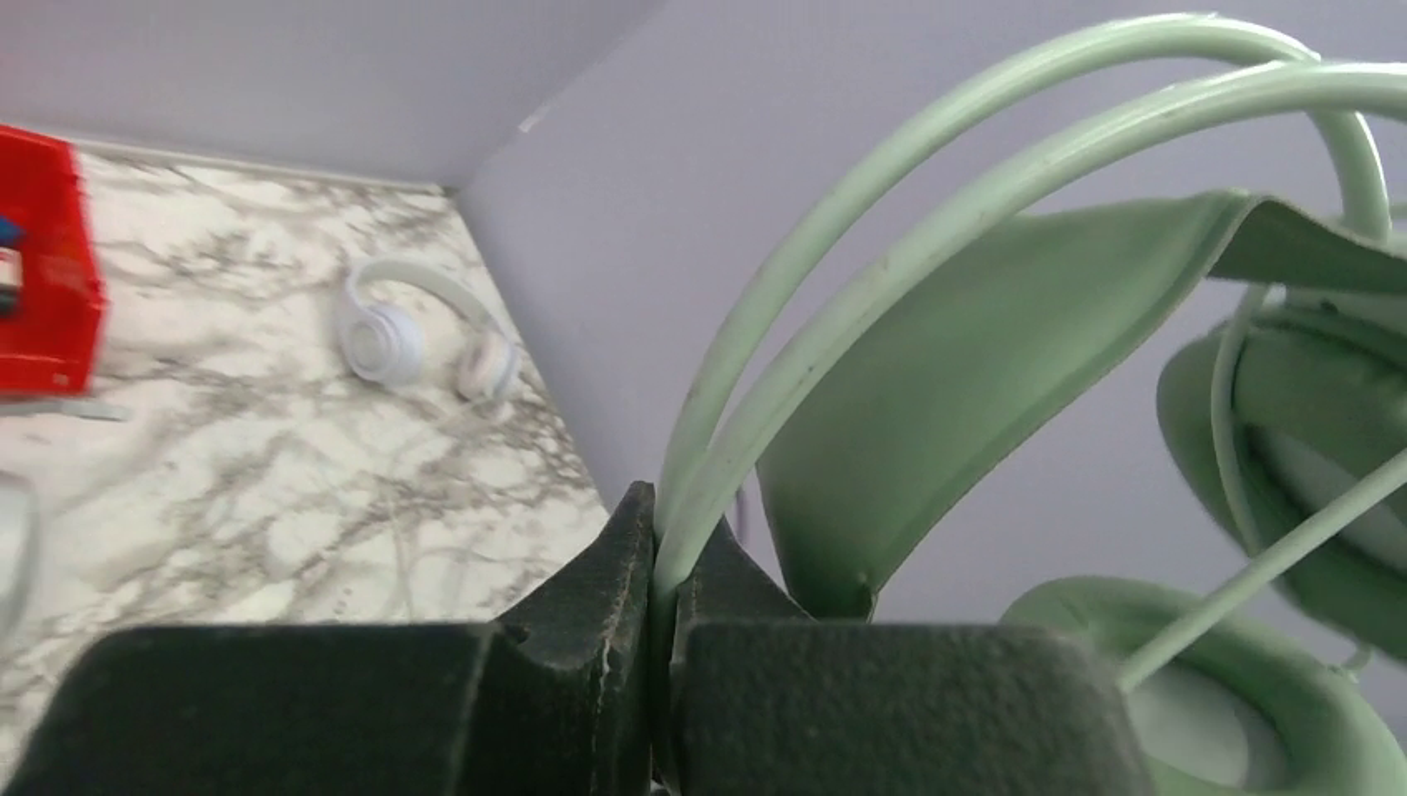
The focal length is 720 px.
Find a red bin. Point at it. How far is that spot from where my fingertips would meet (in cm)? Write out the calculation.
Where the fingertips would meet: at (675, 497), depth ≈ 14.9 cm
Red bin: at (50, 330), depth ≈ 49.8 cm
Ahead = object depth − fingertip depth = 49.8 − 14.9 = 34.9 cm
Right of the fingertips ≈ -45.5 cm
Down from the fingertips ≈ -7.2 cm
Straight-line distance = √(ahead² + right² + down²) = √(34.9² + (-45.5)² + (-7.2)²) = 57.8 cm
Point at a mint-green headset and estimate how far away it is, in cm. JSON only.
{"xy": [1009, 302], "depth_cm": 10.9}
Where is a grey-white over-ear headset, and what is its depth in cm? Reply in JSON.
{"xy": [379, 332], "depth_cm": 68.8}
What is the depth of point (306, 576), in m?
0.594
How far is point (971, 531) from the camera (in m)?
0.778
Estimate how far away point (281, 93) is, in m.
0.674
